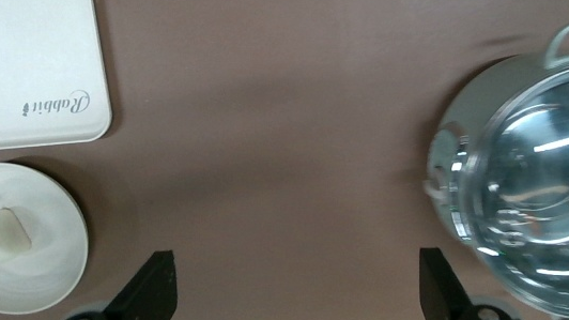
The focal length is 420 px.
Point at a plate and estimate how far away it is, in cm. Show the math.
Pixel: (45, 258)
Edge pixels: (34, 170), (34, 311)
Size in pixels = 311 − 170 = 141 px
Physical size ≈ 18.4 cm
Distance = focal length × physical size ÷ size in pixels = 420 × 18.4 ÷ 141 = 54.8 cm
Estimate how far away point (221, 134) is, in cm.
50.3
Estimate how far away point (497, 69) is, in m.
0.436
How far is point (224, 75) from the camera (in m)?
0.492
